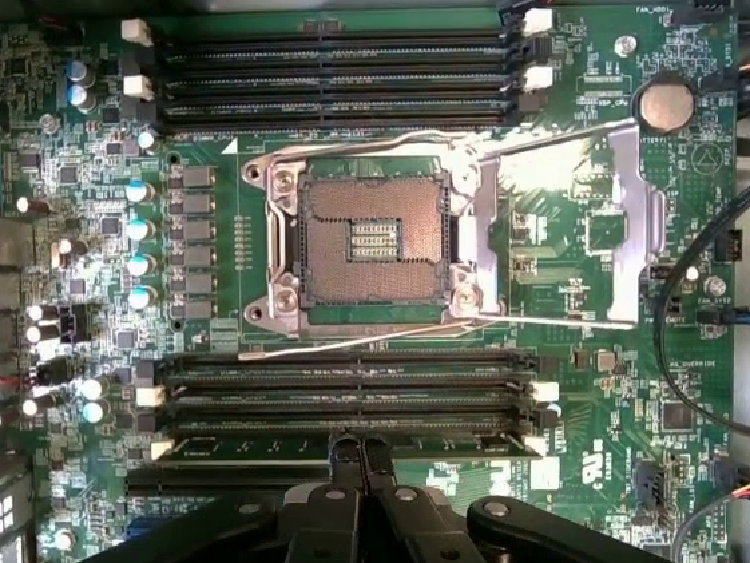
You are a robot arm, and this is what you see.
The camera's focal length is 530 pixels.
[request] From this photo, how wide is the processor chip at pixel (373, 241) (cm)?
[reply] 5.8 cm
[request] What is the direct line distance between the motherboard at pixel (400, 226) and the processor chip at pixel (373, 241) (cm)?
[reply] 1.2 cm
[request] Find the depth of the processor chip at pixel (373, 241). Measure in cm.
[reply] 20.8 cm
